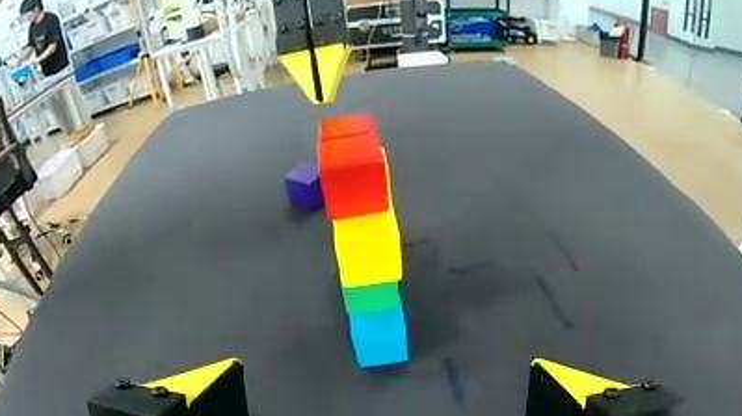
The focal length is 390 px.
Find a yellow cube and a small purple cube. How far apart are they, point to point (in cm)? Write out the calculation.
Yellow cube: pixel (365, 242), depth ≈ 18.1 cm
Small purple cube: pixel (304, 184), depth ≈ 33.9 cm
Difference in the image plane ≈ 8.2 cm
Depth difference = 33.9 − 18.1 = 15.8 cm
Total distance = √(difference in the image plane² + depth difference²) = √(8.2² + 15.8²) = 17.8 cm
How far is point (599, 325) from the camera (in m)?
0.23
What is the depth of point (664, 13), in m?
3.07
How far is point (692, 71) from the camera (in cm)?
294.0
